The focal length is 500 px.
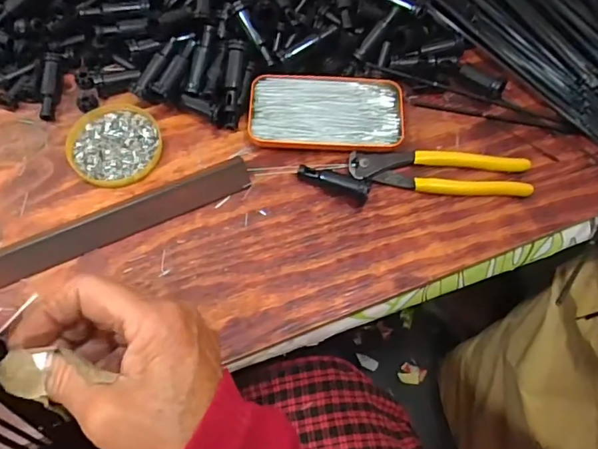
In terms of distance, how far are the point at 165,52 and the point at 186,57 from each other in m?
0.02

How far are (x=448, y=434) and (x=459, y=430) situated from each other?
0.189 feet

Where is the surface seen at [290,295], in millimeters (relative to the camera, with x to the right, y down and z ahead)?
(-8, 59, 414)

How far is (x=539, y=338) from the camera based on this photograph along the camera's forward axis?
0.72 meters

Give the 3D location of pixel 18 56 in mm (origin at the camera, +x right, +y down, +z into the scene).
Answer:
(-276, -166, 489)

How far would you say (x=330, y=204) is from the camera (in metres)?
0.45

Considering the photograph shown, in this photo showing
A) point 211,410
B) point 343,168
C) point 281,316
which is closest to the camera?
point 211,410

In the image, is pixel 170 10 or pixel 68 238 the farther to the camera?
pixel 170 10

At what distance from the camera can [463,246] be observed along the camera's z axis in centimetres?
43.5

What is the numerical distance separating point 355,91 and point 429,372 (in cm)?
84.0

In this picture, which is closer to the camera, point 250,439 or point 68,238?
point 250,439

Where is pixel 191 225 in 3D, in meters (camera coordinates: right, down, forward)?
(-0.095, 0.001, 0.437)

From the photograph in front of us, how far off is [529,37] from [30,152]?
51.2cm

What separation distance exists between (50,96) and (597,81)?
532 mm

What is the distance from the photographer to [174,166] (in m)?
0.46

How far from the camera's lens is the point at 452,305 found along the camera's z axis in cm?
110.9

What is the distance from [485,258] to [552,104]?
0.19 meters

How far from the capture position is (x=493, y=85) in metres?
0.48

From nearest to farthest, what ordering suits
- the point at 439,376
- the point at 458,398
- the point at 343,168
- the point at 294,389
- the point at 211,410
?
the point at 211,410
the point at 343,168
the point at 294,389
the point at 458,398
the point at 439,376

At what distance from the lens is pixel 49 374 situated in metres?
0.24

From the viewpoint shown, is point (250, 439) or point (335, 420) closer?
point (250, 439)

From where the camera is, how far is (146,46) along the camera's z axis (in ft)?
1.59

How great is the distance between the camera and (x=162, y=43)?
1.583 feet
